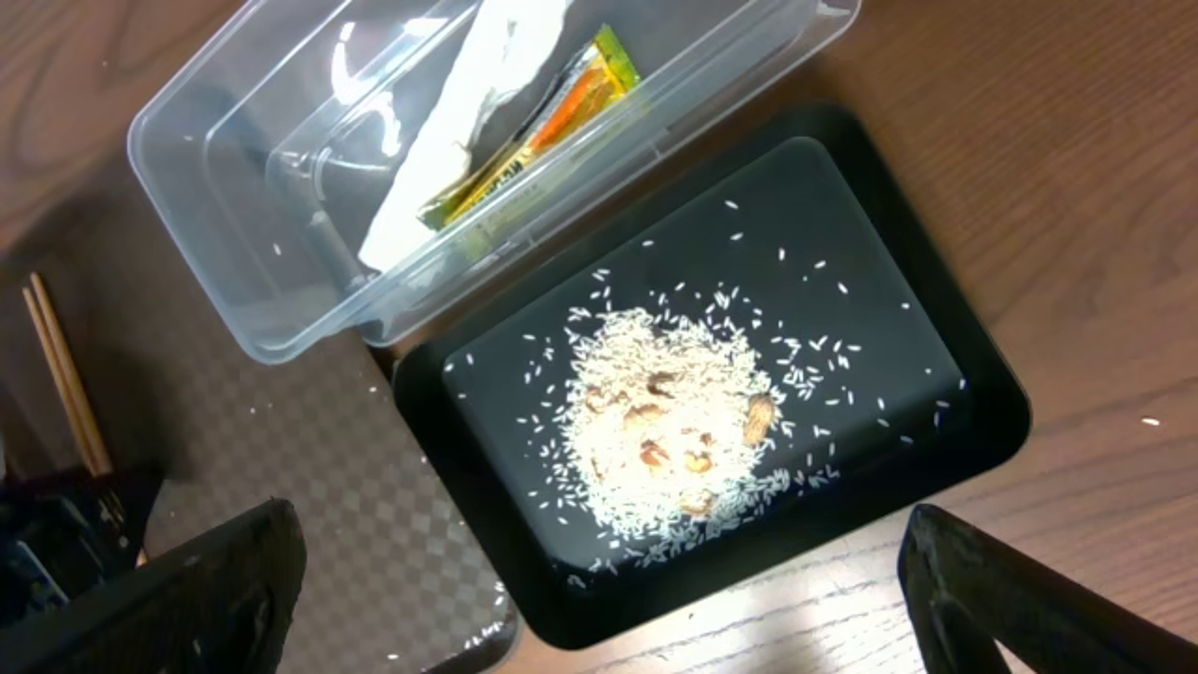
[request] Would a 40cm slot accommodate the black tray widthwise?
[A] Yes [B] No
[reply] [A] Yes
[request] What size is the black tray along its longest edge?
[A] 28.3cm [B] 105.9cm [C] 14.6cm [D] 54.7cm
[reply] [A] 28.3cm
[request] Estimate how far from the lens the black tray is.
[A] 30.6cm [B] 51.7cm
[reply] [A] 30.6cm
